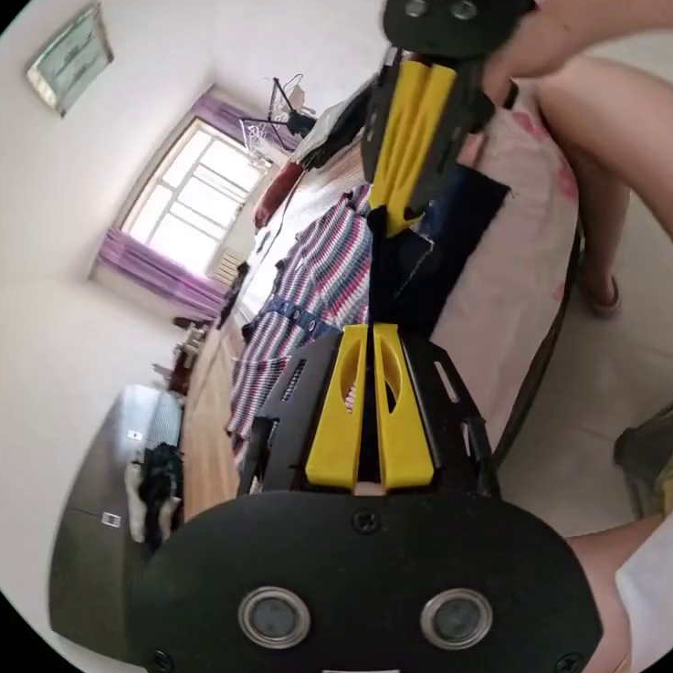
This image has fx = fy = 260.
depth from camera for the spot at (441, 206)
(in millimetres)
333 mm.

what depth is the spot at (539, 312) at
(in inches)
11.9 in.

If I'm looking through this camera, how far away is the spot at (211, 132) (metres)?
4.601 m.

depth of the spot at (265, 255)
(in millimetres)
1579 mm.

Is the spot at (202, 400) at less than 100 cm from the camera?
No.

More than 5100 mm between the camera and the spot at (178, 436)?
No.

